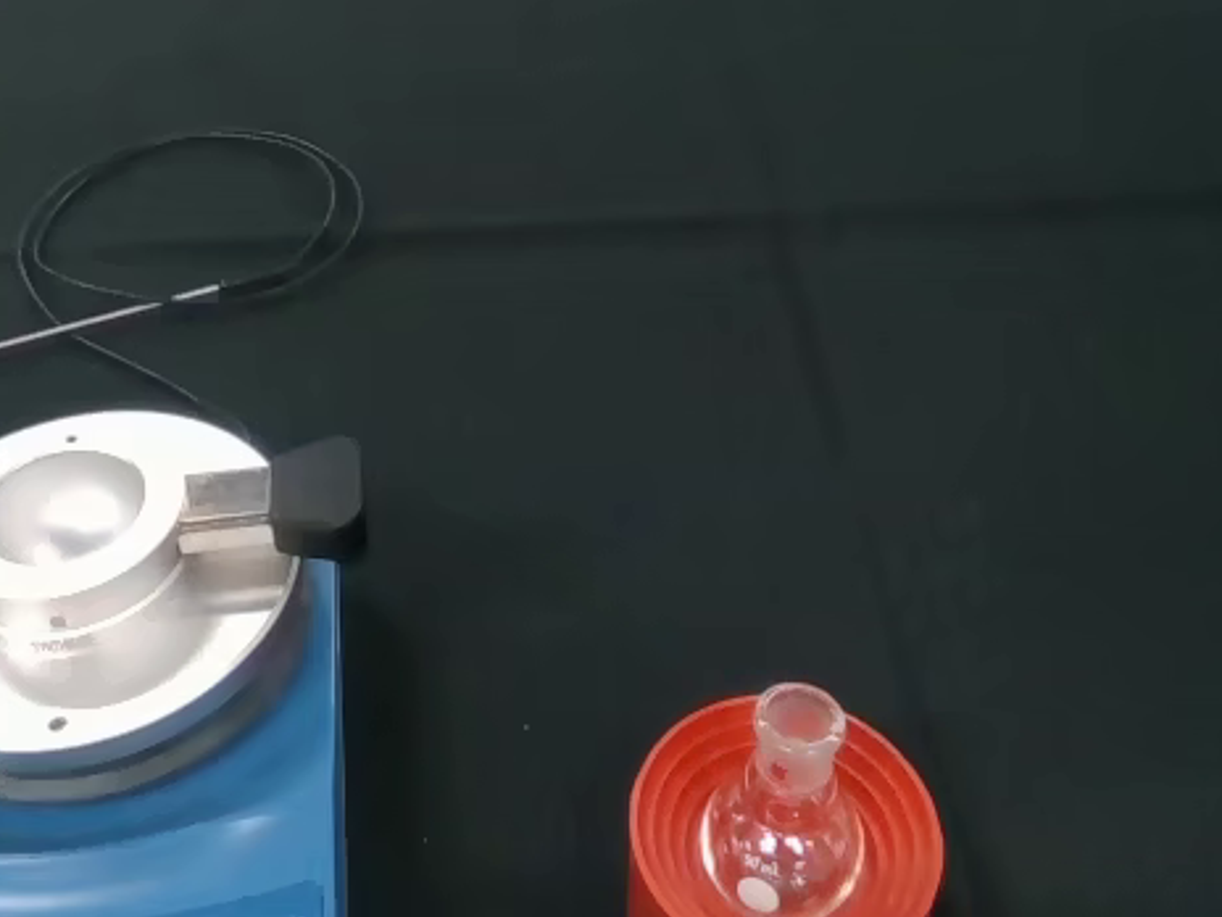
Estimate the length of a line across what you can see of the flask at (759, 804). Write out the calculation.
Actual span ≈ 4.1 cm
Opposite edges: (710, 808), (844, 799)
Apparent span = √((844 - 710)² + (808 - 799)²) = 134 px
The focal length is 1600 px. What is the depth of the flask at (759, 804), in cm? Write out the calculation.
Depth = focal length · actual span / apparent span = 1600 · 4.1 / 134 = 49.0 cm
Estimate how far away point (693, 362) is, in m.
0.73
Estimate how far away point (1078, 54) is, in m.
0.92
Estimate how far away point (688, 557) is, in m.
0.64
